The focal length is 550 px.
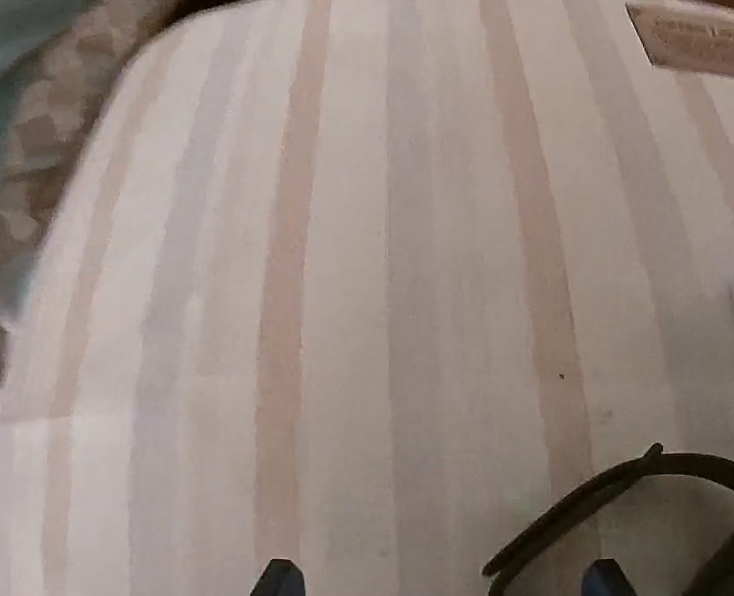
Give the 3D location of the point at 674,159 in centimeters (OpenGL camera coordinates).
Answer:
(11.0, 5.8, -17.5)

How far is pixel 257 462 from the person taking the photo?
150mm

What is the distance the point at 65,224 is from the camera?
21.6 cm

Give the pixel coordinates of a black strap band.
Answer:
[638,539]

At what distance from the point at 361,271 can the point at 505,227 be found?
0.157ft

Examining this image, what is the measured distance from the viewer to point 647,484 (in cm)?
12.7

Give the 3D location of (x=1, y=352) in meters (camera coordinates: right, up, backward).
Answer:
(-0.200, -0.016, -0.248)

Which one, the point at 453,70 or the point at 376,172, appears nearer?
the point at 376,172

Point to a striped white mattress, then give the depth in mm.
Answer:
[394,267], 171 mm

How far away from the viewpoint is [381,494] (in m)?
0.140

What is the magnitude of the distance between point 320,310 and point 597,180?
0.340ft

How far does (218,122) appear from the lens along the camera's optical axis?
22.2cm

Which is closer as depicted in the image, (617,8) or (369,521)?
(369,521)

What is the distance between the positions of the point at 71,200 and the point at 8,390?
0.290ft

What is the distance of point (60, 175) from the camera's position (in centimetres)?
31.2

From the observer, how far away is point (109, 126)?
241 millimetres

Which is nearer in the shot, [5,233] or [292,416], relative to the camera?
[292,416]

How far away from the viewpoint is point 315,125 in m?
0.208

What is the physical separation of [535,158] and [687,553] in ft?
0.454
